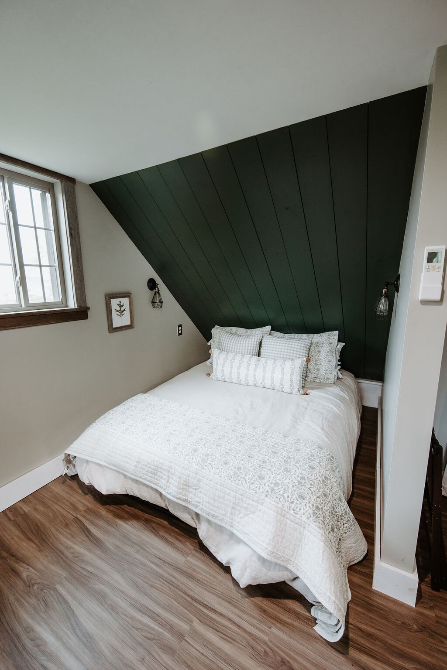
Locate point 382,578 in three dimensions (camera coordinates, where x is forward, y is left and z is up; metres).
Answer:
(1.22, -0.70, -1.07)

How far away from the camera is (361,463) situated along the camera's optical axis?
211 cm

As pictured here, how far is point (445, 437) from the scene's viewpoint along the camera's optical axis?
1.77 meters

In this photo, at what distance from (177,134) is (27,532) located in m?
2.34

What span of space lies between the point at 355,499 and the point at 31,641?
1.74m

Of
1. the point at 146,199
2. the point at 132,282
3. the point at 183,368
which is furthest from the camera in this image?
the point at 183,368

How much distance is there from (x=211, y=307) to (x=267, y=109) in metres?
1.87

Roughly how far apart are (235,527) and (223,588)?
33 centimetres

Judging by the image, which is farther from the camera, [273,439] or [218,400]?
[218,400]

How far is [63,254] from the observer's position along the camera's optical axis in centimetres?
202

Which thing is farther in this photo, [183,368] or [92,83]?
[183,368]

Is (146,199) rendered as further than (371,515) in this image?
Yes

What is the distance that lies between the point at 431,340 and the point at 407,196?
0.96m

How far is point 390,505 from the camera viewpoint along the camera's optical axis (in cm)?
117

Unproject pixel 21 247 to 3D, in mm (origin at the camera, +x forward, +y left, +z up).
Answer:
(1811, 1313, 572)

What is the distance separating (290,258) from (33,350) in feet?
6.17

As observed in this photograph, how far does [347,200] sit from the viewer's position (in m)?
1.62

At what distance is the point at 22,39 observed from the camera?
0.89 metres

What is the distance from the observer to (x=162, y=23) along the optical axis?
0.84 metres

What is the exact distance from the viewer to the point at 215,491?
129 cm

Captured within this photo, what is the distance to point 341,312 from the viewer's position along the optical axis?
2.33 meters

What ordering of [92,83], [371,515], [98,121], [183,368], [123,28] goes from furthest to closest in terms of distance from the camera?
1. [183,368]
2. [371,515]
3. [98,121]
4. [92,83]
5. [123,28]

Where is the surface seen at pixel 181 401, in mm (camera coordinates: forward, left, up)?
(2035, 308, -484)
